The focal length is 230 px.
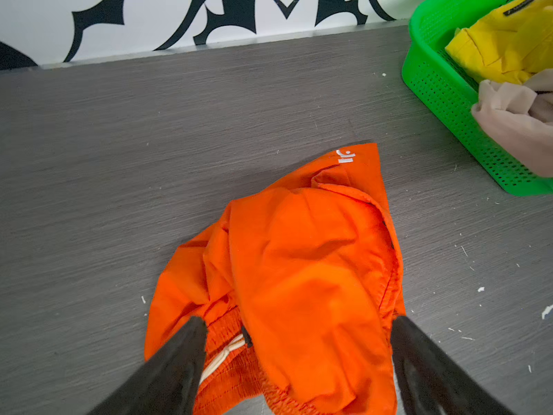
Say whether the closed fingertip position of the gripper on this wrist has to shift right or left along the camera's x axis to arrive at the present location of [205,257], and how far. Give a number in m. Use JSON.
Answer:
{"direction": "left", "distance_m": 0.088}

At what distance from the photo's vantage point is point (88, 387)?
0.31 m

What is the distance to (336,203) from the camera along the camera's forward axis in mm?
300

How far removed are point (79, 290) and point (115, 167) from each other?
0.16 meters

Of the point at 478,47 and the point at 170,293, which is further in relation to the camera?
the point at 478,47

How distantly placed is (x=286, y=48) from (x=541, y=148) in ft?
1.35

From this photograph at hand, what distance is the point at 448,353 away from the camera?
31.8cm

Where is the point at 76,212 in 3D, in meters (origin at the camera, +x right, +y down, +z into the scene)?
(-0.281, 0.006, 0.354)

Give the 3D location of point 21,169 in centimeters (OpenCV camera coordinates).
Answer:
(-36.6, -5.3, 36.7)

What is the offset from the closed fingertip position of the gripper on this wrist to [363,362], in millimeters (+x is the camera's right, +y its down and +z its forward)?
(78, 93, 127)

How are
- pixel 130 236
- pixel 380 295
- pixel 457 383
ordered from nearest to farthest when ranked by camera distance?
1. pixel 457 383
2. pixel 380 295
3. pixel 130 236

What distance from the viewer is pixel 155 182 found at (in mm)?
367

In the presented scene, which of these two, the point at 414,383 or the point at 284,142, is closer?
the point at 414,383

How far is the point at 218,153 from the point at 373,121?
0.910ft

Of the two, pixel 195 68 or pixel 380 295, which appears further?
pixel 195 68

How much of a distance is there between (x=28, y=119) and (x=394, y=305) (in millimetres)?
595

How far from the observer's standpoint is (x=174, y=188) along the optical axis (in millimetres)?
365

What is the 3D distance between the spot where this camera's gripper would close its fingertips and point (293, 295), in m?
0.14

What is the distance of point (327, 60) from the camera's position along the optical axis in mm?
432

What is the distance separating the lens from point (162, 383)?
7.1 cm

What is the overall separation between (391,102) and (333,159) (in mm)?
175

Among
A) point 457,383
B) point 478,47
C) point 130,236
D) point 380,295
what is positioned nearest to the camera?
point 457,383

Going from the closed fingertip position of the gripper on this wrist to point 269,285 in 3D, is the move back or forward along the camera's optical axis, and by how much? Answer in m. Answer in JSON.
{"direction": "forward", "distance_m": 0.140}

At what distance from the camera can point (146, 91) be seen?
40.3 cm

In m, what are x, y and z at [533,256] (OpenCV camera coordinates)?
(0.427, 0.076, 0.352)

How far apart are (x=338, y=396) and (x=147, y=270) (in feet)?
0.91

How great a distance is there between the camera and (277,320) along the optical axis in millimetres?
227
